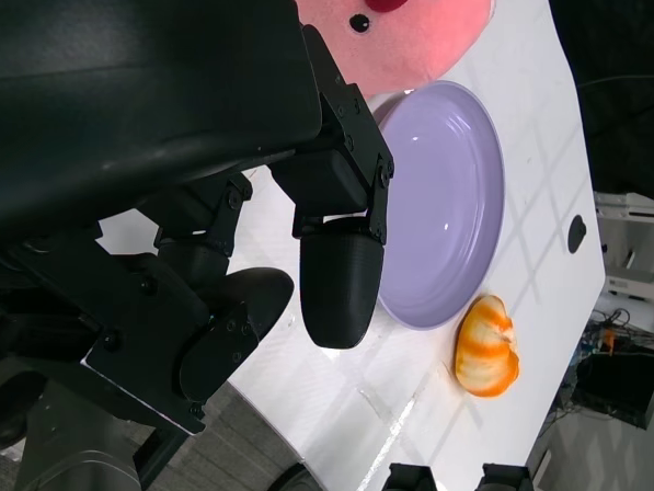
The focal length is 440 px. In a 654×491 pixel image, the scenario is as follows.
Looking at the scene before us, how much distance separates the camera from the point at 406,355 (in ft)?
1.301

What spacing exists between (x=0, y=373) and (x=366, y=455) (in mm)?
501

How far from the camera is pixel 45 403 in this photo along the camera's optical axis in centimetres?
50.0

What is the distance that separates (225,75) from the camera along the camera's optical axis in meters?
0.072

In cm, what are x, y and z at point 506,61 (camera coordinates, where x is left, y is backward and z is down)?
(-18.0, -43.3, -18.4)

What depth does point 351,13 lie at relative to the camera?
0.209 metres

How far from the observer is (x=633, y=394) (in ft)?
6.954

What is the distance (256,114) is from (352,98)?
56 millimetres

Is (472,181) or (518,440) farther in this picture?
(518,440)

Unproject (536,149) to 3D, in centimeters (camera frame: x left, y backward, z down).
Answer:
(-24.6, -50.8, -11.3)

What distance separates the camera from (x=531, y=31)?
0.459 m

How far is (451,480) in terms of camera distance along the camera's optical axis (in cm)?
49.7

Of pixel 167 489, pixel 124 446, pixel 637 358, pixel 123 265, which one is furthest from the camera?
pixel 637 358

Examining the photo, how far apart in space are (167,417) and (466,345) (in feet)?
1.289

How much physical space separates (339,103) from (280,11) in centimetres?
3.8

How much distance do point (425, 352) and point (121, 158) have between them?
0.394m

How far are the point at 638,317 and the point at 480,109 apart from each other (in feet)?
7.076

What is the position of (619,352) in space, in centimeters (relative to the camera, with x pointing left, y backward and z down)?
(-153.5, -224.2, 56.2)

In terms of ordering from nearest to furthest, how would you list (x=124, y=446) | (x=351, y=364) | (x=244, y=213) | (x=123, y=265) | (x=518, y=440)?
(x=123, y=265) < (x=244, y=213) < (x=351, y=364) < (x=124, y=446) < (x=518, y=440)

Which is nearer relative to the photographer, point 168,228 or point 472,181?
point 168,228

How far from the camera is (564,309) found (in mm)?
662

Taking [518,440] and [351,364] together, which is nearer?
[351,364]

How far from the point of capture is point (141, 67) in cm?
6.1
